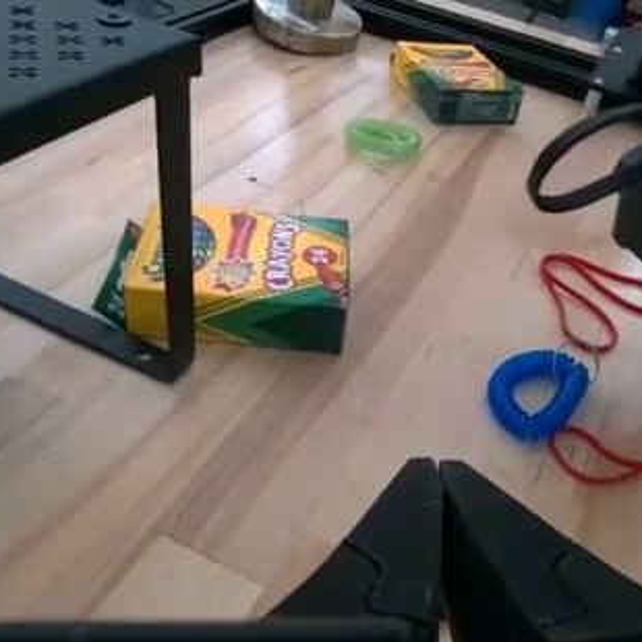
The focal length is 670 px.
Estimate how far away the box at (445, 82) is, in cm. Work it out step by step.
Real size ≈ 9.2 cm
Edge pixels: (400, 82), (516, 82)
Size in the image = 516 − 400 = 116 px
Distance = focal length × real size / size in the image = 670 × 9.2 / 116 = 53.1 cm
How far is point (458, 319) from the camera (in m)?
0.342
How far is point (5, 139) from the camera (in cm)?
15.0
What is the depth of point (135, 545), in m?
0.226
